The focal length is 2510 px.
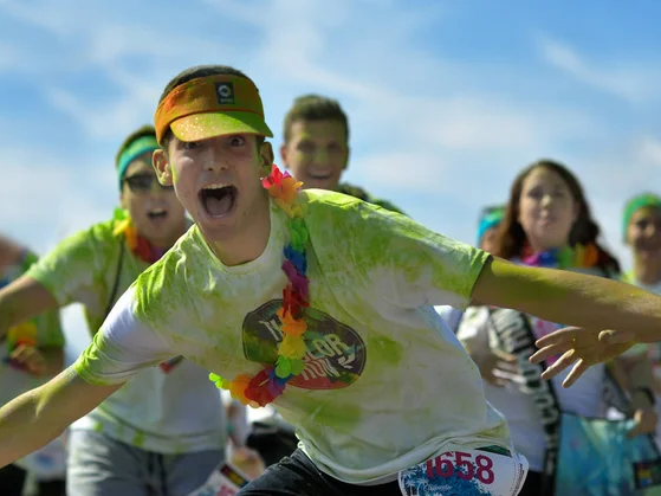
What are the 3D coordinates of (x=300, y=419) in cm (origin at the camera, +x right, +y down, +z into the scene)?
(-10, 56, 824)

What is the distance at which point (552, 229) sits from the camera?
12600 millimetres

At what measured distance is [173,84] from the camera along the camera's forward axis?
8056 mm

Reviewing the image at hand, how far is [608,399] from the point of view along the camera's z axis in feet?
39.5

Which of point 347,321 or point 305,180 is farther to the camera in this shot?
point 305,180

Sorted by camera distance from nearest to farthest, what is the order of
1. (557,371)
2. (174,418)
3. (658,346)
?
(557,371) → (174,418) → (658,346)

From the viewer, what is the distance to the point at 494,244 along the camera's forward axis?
13.1 metres

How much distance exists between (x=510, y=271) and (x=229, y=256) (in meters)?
1.13

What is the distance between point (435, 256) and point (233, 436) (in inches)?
264

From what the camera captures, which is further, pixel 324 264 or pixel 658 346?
pixel 658 346

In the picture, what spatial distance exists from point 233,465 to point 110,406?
0.63 m

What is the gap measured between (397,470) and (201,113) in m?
1.26

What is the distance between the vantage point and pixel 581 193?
42.7 feet

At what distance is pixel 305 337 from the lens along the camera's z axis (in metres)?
7.76

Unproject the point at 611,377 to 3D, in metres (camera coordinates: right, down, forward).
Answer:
(1.35, 0.62, 12.04)

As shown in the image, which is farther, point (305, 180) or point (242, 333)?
point (305, 180)

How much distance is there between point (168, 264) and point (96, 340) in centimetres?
37

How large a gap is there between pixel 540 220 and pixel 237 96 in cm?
488

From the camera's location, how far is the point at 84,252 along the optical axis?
11439mm

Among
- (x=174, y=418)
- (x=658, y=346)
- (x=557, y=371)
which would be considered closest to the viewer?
(x=557, y=371)

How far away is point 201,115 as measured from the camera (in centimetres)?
779

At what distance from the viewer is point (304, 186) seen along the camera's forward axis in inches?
483

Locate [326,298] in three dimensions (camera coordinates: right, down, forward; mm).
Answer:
(-11, 154, 7609)
